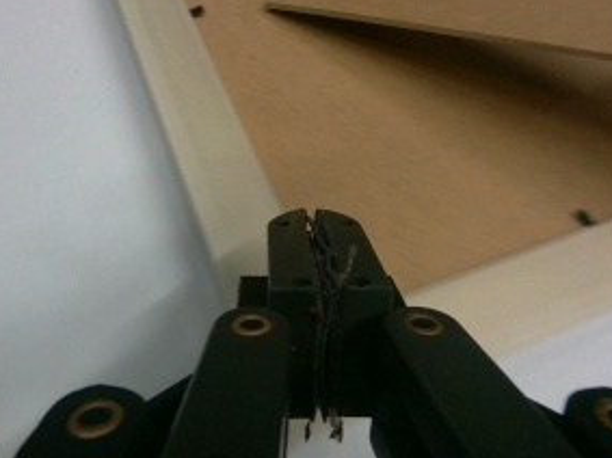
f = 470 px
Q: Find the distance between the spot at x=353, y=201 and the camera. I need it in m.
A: 0.164 m
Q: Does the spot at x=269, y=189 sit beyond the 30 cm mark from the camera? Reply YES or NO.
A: NO
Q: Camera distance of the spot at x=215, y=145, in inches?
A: 6.5 in
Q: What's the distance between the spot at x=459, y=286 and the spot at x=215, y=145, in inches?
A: 3.7 in
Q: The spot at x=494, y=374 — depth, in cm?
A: 6.4 cm
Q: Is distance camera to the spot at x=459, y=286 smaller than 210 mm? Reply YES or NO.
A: YES
